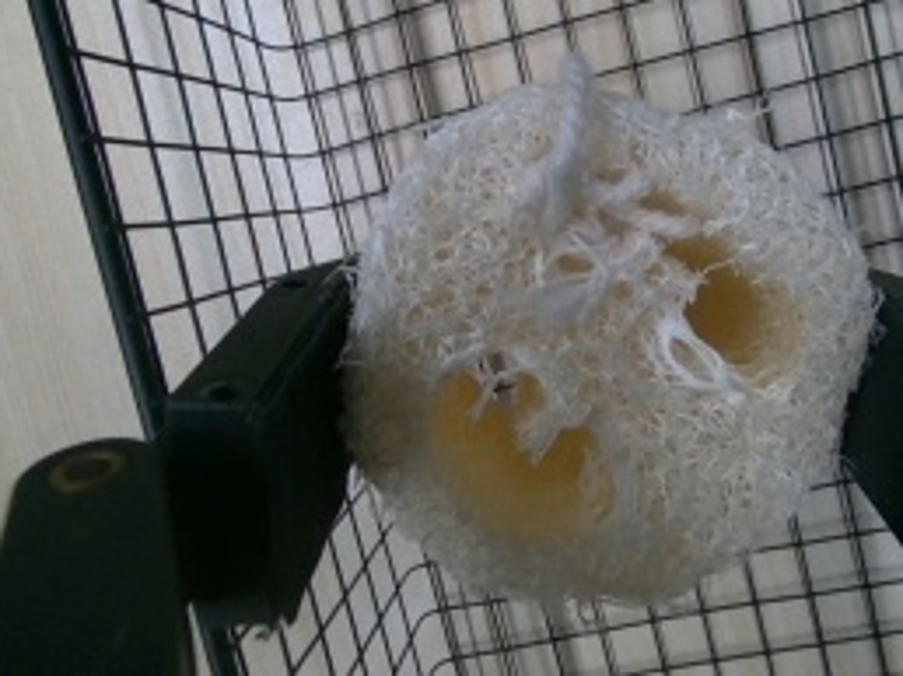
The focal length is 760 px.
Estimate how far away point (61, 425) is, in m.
0.202
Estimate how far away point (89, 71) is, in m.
0.191
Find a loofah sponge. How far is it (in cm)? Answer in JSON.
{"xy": [610, 316], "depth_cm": 6.9}
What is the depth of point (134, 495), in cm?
6.0
